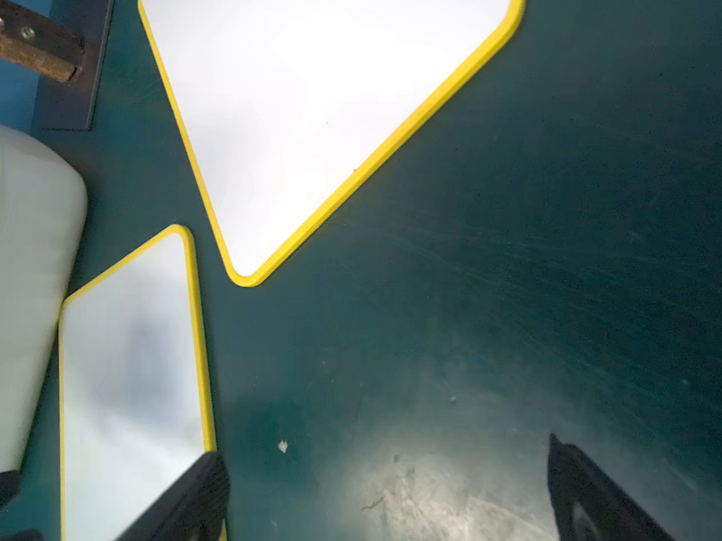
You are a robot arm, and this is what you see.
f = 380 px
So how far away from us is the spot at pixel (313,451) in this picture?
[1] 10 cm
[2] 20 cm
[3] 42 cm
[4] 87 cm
[2] 20 cm
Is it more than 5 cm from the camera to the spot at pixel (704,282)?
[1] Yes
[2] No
[1] Yes
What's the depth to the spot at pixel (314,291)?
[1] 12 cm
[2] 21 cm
[2] 21 cm
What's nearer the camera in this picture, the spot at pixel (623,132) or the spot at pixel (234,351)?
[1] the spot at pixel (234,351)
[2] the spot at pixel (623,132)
[2] the spot at pixel (623,132)
